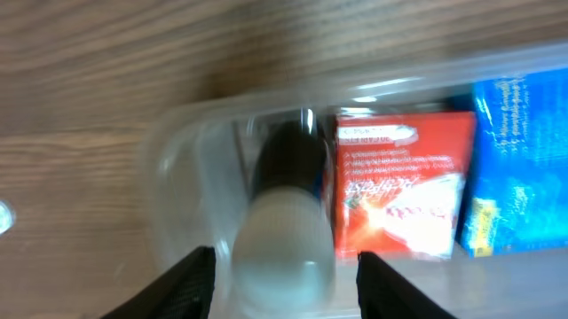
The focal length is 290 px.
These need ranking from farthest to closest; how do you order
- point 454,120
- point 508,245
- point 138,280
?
point 138,280, point 508,245, point 454,120

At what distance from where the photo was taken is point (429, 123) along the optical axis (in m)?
0.14

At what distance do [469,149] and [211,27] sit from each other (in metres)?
0.15

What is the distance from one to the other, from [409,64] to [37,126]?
23.7 centimetres

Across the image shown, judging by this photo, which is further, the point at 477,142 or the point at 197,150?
the point at 197,150

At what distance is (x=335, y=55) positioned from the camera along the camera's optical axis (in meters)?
0.17

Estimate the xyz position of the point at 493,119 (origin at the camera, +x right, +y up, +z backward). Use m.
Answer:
(0.103, 0.021, -0.141)

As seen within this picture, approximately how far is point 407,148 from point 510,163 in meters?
0.05

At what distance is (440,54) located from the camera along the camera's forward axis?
0.16 metres

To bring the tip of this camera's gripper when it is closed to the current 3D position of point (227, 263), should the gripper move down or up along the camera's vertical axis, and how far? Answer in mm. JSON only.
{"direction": "down", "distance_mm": 47}

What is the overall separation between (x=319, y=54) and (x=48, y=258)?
0.26 meters

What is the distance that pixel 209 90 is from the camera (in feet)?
0.57

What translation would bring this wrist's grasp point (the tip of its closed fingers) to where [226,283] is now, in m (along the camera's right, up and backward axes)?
(-0.047, -0.066, -0.137)

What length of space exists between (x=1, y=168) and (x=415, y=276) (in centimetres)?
31.4

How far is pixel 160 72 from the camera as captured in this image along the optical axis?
172 mm

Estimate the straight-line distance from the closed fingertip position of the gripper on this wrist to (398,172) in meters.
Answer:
0.09

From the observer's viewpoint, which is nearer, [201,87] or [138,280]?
[201,87]

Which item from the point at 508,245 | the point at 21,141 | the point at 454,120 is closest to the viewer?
the point at 454,120

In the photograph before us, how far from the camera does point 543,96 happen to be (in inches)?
5.36

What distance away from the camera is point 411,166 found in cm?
15.1

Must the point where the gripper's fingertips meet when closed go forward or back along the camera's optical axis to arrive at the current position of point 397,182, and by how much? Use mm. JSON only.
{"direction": "forward", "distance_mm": 60}

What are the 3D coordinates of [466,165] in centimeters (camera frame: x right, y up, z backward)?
(9.6, -0.2, -15.1)

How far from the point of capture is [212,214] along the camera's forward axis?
20.8 centimetres

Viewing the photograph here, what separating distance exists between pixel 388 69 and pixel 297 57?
0.05 meters

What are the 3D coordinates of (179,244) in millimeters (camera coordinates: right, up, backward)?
(-81, -64, -219)

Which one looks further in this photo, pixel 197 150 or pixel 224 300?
pixel 224 300

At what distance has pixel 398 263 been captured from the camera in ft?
0.72
